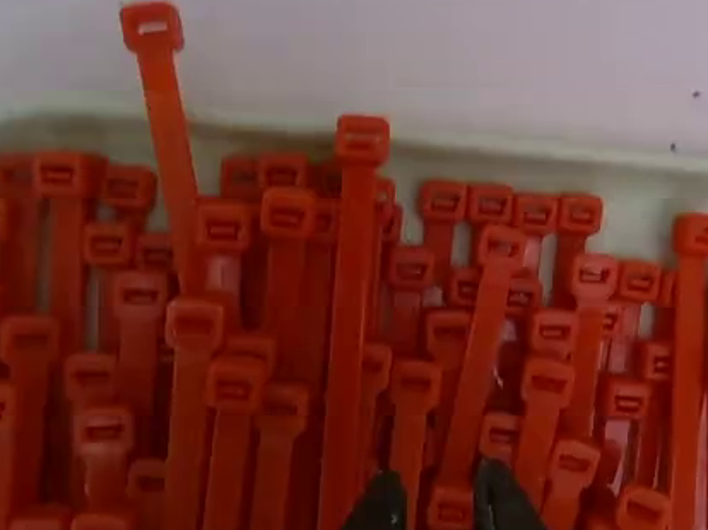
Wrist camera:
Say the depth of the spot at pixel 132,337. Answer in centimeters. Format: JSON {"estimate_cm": 12.7}
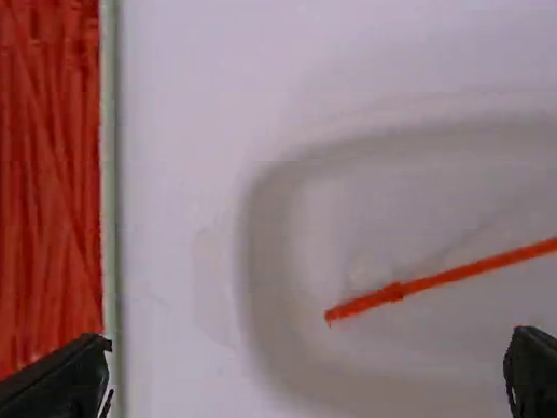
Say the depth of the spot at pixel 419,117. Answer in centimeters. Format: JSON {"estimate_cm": 20.9}
